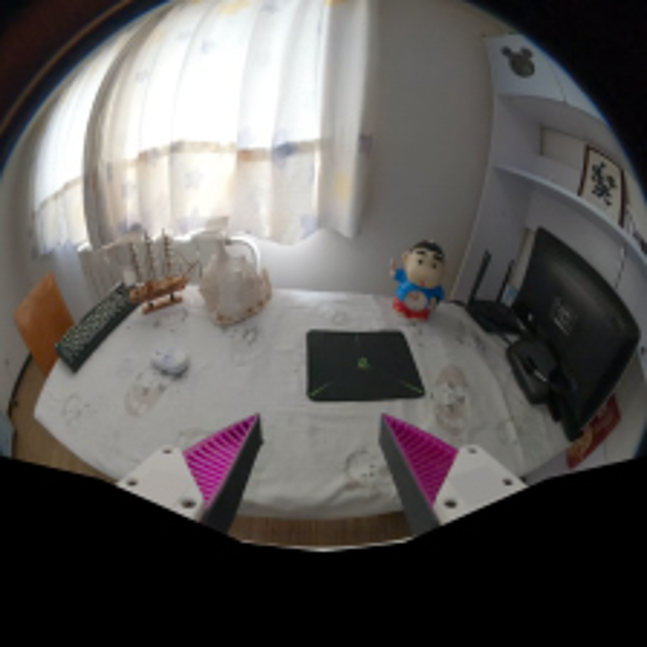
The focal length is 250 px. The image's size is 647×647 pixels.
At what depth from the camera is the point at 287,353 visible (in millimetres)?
553

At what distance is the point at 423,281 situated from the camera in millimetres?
608

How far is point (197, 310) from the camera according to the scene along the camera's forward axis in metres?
0.633

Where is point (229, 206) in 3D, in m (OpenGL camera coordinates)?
(-0.339, 0.416, -0.796)

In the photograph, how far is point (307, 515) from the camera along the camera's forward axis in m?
0.300

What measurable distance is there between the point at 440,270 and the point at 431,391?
306mm

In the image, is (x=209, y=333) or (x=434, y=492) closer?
(x=434, y=492)

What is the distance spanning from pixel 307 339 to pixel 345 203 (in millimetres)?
464

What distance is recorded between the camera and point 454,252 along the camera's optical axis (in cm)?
91.3

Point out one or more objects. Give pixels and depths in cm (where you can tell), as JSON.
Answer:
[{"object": "dark monitor", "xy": [579, 324]}, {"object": "curtained window", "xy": [218, 131]}, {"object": "keyboard", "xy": [96, 324]}, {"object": "table", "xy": [290, 434], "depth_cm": 40.3}]

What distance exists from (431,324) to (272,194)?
618 millimetres

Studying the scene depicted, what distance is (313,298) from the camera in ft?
2.406

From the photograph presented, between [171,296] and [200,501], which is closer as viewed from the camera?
[200,501]

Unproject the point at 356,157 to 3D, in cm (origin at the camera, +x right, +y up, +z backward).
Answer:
(9.8, 49.0, -63.1)

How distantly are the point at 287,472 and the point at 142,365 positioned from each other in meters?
0.392

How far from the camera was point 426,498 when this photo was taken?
69mm

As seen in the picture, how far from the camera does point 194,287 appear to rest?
0.719m

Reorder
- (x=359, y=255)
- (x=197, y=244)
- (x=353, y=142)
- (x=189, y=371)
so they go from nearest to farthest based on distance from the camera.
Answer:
(x=189, y=371) < (x=353, y=142) < (x=197, y=244) < (x=359, y=255)
